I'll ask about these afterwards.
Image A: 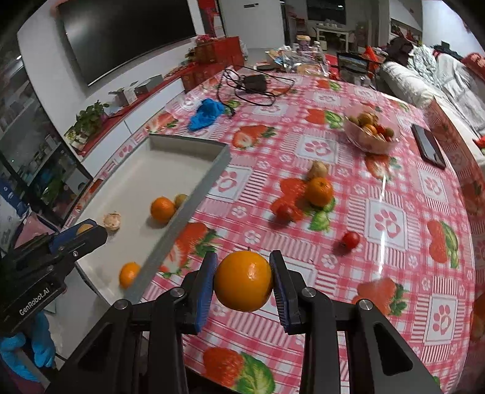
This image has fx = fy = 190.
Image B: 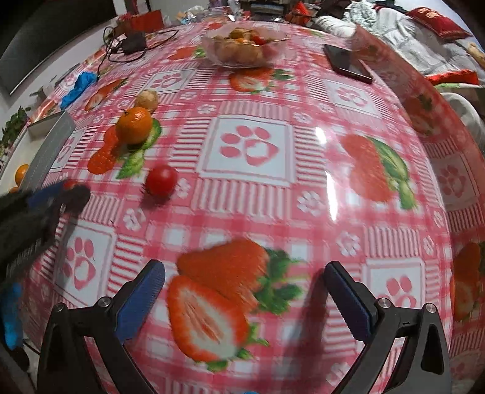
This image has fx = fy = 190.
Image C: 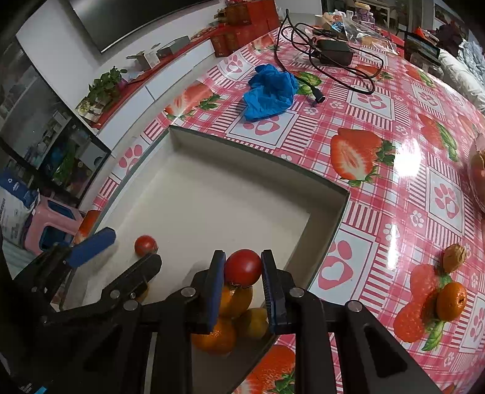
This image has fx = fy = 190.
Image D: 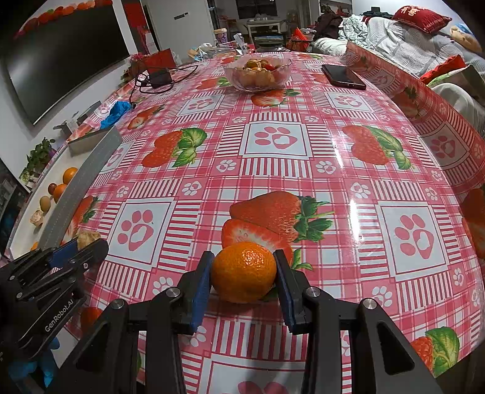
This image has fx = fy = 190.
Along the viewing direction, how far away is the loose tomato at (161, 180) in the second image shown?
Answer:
Roughly 11.9 centimeters.
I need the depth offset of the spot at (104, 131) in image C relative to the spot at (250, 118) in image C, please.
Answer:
Just about 83.0 centimeters.
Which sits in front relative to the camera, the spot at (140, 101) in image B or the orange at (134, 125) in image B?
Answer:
The nearer one is the orange at (134, 125) in image B.
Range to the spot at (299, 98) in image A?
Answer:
44.7 centimeters.
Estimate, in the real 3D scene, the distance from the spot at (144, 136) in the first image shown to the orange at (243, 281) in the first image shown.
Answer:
I get 42.9 centimeters.
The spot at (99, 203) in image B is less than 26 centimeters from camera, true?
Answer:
yes
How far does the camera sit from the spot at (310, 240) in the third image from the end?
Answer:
11.8 centimeters, roughly.
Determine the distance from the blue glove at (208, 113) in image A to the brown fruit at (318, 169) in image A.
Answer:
Roughly 30.4 centimeters.
